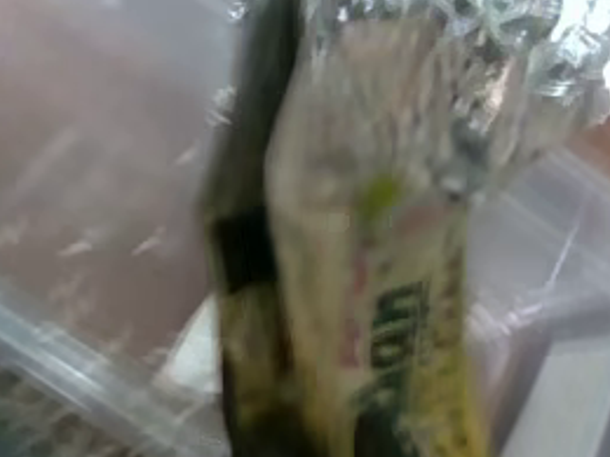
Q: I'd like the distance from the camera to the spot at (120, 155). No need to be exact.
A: The camera is 294 millimetres from the spot at (120, 155).
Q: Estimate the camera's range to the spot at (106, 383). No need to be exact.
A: The camera is 271 millimetres from the spot at (106, 383).
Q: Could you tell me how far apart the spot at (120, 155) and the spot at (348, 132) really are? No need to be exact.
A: I'd say 208 millimetres.
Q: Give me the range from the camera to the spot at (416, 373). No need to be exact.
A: Roughly 105 millimetres.
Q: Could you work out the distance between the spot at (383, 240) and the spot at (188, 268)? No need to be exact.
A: 195 millimetres
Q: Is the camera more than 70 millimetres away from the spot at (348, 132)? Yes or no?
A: Yes.
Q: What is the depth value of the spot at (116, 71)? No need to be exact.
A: Its depth is about 301 millimetres.
